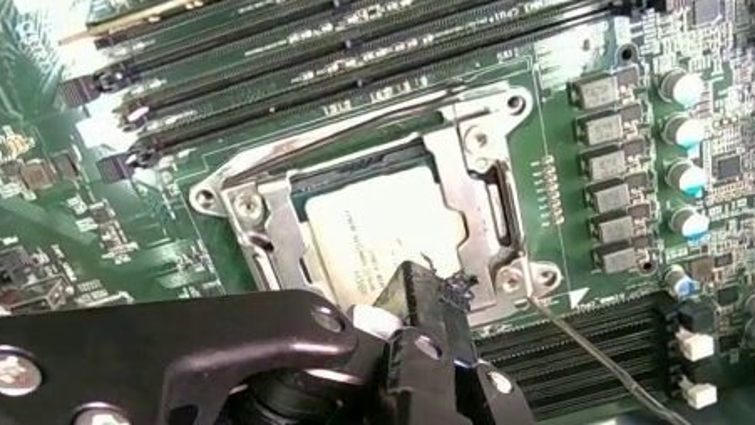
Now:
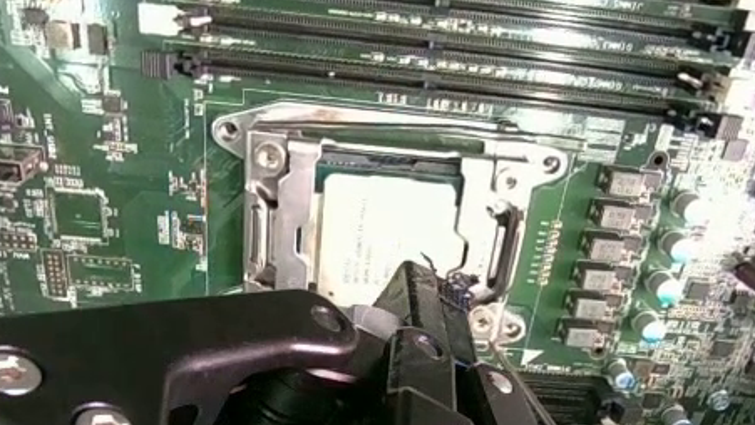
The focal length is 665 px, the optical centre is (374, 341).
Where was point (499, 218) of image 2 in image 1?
[485, 177]
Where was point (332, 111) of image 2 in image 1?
[287, 142]
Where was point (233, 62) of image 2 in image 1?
[182, 137]
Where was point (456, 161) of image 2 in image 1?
[419, 141]
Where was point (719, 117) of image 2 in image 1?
out of view
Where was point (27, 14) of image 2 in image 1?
[4, 169]
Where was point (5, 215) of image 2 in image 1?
hidden
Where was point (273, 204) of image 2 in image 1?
[269, 247]
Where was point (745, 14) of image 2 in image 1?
out of view
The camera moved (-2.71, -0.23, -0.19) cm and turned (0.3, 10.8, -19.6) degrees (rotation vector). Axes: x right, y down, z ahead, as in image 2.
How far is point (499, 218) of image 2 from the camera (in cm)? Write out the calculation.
Same point in image 1: (485, 177)
Lens distortion: small
Without the rotation = (485, 177) rotated by (-0.3, -10.8, 19.6) degrees = (408, 209)
Parallax in x = 408 − 499 = -91 px
Pixels from centre = 408 − 374 = 34 px
Depth = (focal length × move right − pixels from centre × move ahead) / parallax = (665 × (-2.71) − 34 × (-0.19)) / (-91) = (-1802.15 − (-6.46)) / (-91) = -1795.69 / (-91) = 19.7 cm
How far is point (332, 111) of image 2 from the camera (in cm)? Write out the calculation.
Same point in image 1: (287, 142)
Lens distortion: small
Without the rotation = (287, 142) rotated by (-0.3, -10.8, 19.6) degrees = (233, 99)
Parallax in x = 233 − 332 = -99 px
Pixels from centre = 233 − 374 = -141 px
Depth = (focal length × move right − pixels from centre × move ahead) / parallax = (665 × (-2.71) − (-141) × (-0.19)) / (-99) = (-1802.15 − 26.79) / (-99) = -1828.94 / (-99) = 18.5 cm
